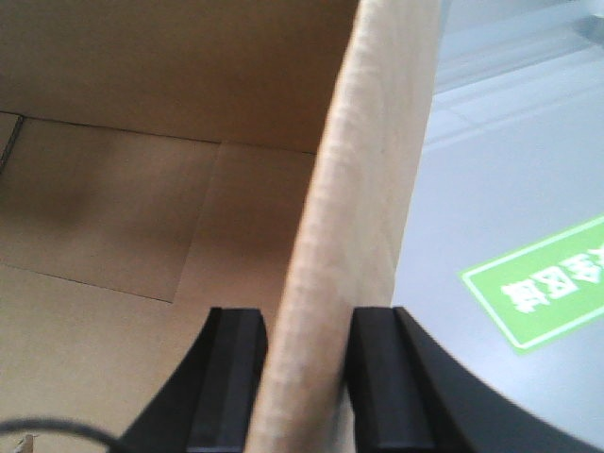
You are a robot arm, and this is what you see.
- Is the camera more than 140 mm away from the spot at pixel (160, 74)? True or false?
= true
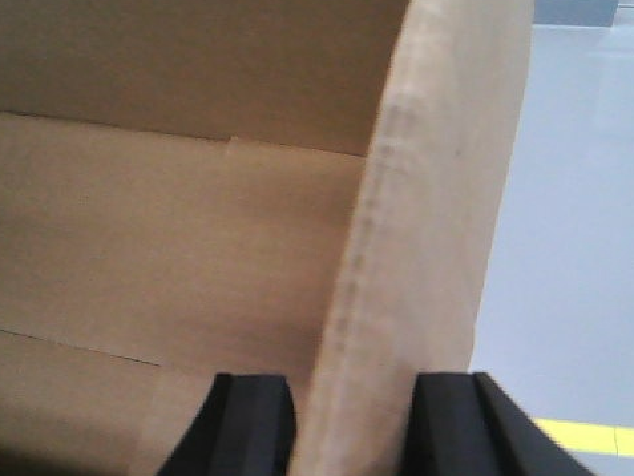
- Is the camera more than 180 mm away from the spot at pixel (239, 349)? True or false?
= true
